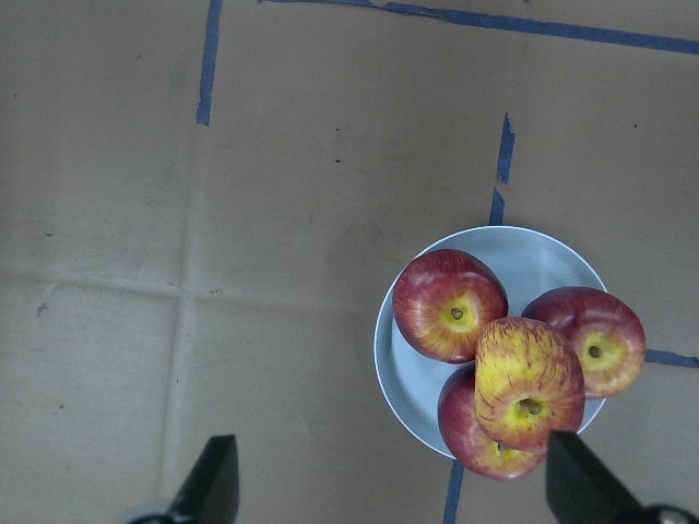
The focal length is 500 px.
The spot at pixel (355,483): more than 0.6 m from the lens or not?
no

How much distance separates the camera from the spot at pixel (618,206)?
about 0.39 m

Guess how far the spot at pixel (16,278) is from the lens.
about 0.41 m

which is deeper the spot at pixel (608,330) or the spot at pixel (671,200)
the spot at pixel (671,200)

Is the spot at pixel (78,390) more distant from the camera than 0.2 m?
yes

